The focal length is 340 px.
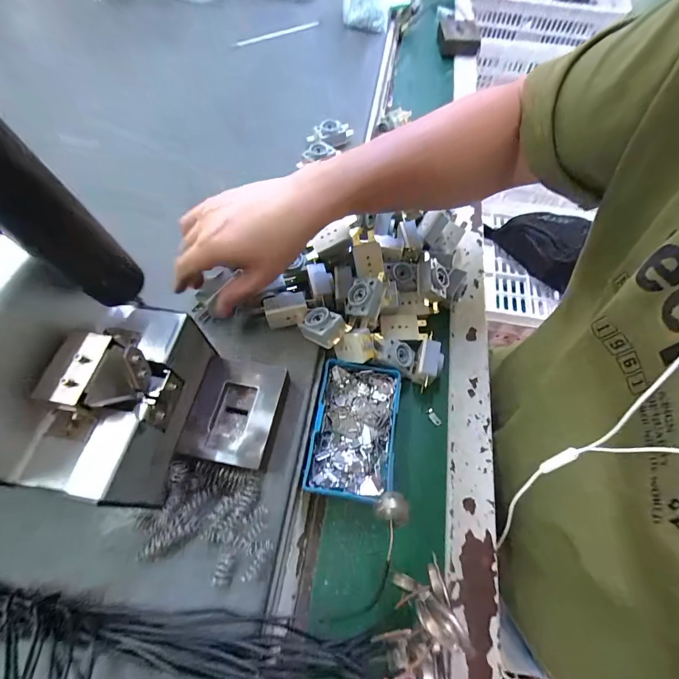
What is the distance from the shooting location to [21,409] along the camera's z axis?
0.20 metres

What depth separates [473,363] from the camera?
1.146 ft

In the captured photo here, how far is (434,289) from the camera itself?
0.34 m

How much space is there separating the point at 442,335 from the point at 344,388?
118 mm

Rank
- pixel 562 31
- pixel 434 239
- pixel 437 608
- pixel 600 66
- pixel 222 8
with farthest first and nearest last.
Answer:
pixel 562 31 → pixel 222 8 → pixel 434 239 → pixel 600 66 → pixel 437 608

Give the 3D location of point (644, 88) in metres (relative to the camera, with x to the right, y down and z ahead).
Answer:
(0.184, -0.152, 0.209)

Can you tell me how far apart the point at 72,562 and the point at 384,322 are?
1.022ft

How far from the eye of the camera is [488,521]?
28.4 centimetres

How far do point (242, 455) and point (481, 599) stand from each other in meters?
0.21

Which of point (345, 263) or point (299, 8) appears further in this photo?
point (299, 8)

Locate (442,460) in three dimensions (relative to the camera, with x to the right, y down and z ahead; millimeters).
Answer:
(96, 113, 322)

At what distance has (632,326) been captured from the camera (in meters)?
0.22

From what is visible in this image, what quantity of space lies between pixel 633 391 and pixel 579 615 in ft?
0.52

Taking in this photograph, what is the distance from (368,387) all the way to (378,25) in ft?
2.15

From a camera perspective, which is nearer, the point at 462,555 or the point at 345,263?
the point at 462,555

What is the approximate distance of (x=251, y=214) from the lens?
0.25 metres

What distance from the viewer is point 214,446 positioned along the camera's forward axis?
0.851 feet

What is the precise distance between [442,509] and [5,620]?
313 millimetres

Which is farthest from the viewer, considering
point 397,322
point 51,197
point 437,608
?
point 397,322

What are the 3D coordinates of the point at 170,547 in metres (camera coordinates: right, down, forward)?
(-0.119, 0.146, 0.242)

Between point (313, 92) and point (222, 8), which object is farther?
point (222, 8)

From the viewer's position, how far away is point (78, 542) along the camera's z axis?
0.26m

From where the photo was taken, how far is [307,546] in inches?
10.83
